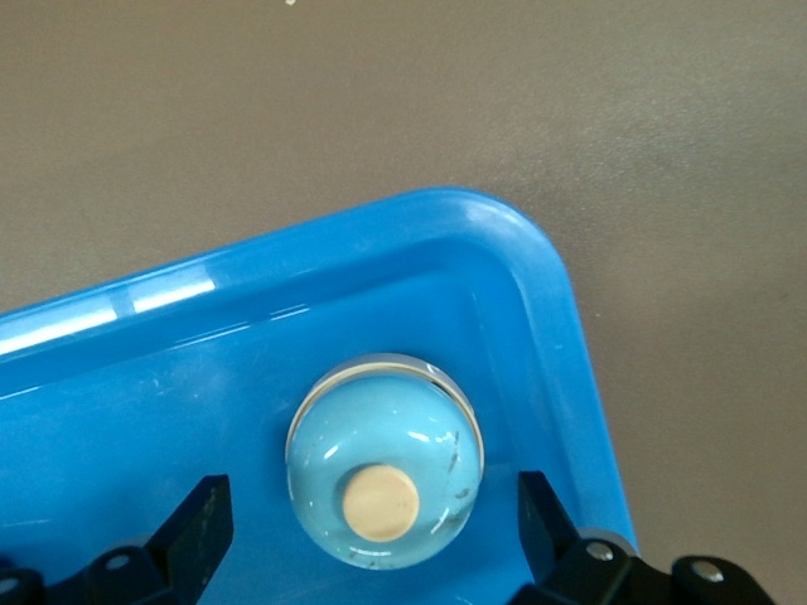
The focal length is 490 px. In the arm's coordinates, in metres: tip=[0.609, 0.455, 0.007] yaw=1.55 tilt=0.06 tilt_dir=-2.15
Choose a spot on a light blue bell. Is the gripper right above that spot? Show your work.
Light blue bell: at (385, 460)
Spot straight below the gripper: (374, 482)
Offset right in the picture: about 0.007 m
Offset up in the picture: about 0.021 m
Picture right, in the arm's axes = (cos(yaw), sin(yaw)) = (cos(1.55), sin(1.55)) = (0.021, 1.000)
Picture up, in the arm's axes = (-sin(yaw), cos(yaw)) = (-1.000, 0.021)
Move = offset right * picture right + offset up * picture up = 0.007 * (0.021, 1.000) + 0.021 * (-1.000, 0.021) = (-0.021, 0.007) m
Goal = tip + move = (0.609, 0.455) + (-0.021, 0.007) = (0.588, 0.462) m
Length of the move = sqrt((-0.021)^2 + 0.007^2) = 0.022 m
Lined up (within 0.02 m)? 0.022 >= 0.02, so no
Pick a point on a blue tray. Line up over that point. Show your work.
Blue tray: at (554, 290)
Spot straight below the gripper: (374, 482)
Offset right in the picture: about 0.053 m
Offset up in the picture: about 0.066 m
Picture right, in the arm's axes = (cos(yaw), sin(yaw)) = (cos(1.55), sin(1.55)) = (0.021, 1.000)
Picture up, in the arm's axes = (-sin(yaw), cos(yaw)) = (-1.000, 0.021)
Move = offset right * picture right + offset up * picture up = 0.053 * (0.021, 1.000) + 0.066 * (-1.000, 0.021) = (-0.065, 0.054) m
Goal = tip + move = (0.609, 0.455) + (-0.065, 0.054) = (0.544, 0.509) m
Length of the move = sqrt((-0.065)^2 + 0.054^2) = 0.085 m
Lined up before the move (within 0.02 m)? 0.085 >= 0.02, so no
